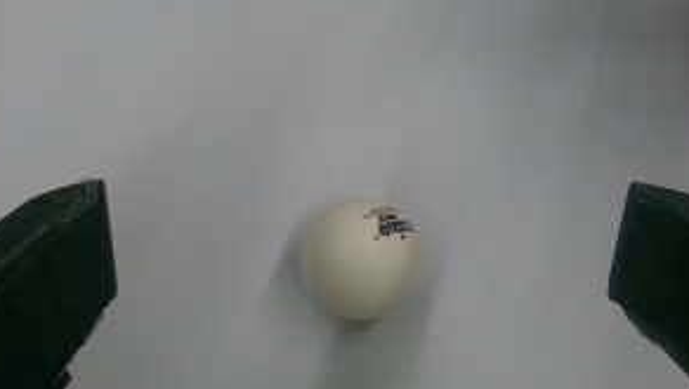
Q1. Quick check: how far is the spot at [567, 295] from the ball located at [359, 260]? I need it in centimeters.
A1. 8.7cm

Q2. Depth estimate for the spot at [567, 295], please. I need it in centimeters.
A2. 19.4cm

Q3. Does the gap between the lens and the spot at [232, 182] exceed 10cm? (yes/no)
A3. Yes

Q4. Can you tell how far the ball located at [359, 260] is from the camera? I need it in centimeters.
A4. 15.7cm

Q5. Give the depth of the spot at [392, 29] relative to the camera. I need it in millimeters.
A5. 250mm

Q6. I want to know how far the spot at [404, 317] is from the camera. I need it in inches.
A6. 7.4in

